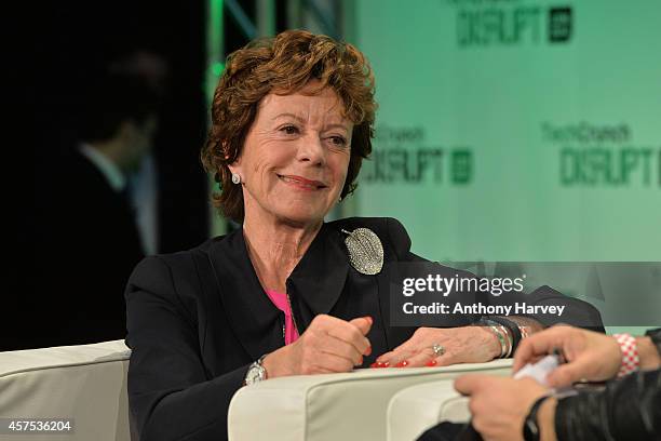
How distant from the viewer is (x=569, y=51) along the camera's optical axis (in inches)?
409

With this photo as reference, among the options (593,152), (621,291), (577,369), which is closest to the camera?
(577,369)

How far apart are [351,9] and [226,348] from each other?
6.99 meters

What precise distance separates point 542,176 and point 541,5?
0.84 m

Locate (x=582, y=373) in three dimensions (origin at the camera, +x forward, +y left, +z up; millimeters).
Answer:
(2807, -336, -204)

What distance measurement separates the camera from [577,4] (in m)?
10.4

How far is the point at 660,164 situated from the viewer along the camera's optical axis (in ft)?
33.1

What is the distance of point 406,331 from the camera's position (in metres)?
4.45

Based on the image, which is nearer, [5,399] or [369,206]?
[5,399]

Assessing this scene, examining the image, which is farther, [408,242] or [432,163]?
[432,163]

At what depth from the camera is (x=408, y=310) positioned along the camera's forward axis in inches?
177

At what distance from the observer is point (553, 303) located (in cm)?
420

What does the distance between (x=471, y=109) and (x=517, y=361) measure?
787 centimetres

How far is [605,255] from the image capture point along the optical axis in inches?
398

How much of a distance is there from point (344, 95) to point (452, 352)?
0.98 metres

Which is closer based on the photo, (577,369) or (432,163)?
(577,369)

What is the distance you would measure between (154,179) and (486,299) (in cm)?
514

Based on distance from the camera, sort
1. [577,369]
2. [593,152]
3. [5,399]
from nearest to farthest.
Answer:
[577,369]
[5,399]
[593,152]

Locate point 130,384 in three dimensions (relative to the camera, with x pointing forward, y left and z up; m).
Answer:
(3.88, 0.37, -0.30)

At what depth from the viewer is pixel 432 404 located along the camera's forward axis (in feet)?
9.70

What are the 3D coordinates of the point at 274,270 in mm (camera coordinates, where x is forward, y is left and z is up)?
(4562, 120, -109)

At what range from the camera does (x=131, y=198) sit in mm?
9148

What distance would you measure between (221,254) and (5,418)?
0.77 metres
